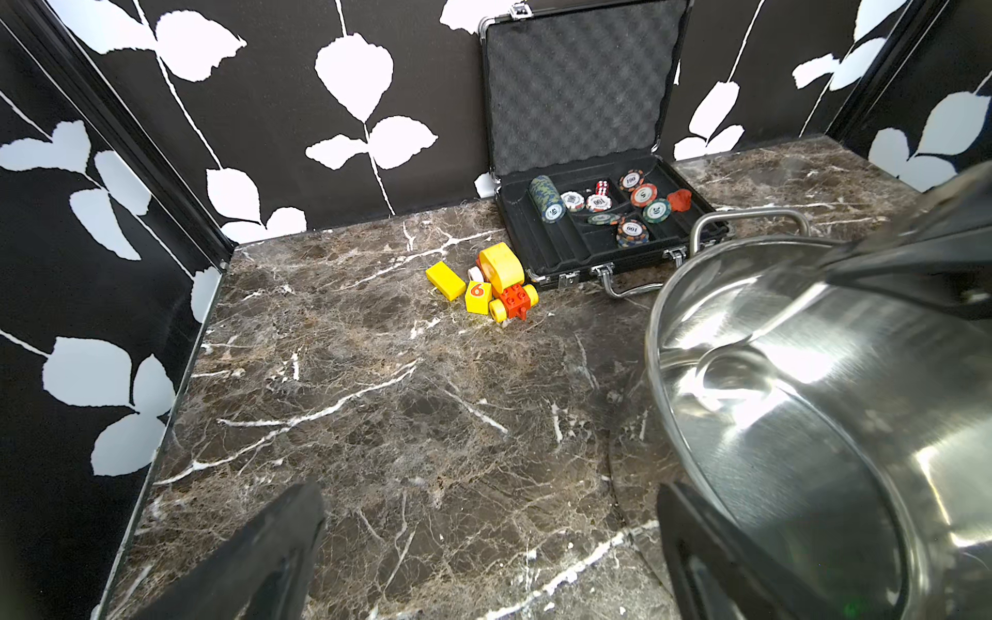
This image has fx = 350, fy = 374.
For the fingers to line up with the pot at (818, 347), the hand should shift 30.6 cm to the right.
To point right at the handle at (731, 214), I need to shift 20.7 cm to the right and 1.6 cm up.
From the end effector fingertips to the yellow block at (442, 276) it is 40.7 cm.
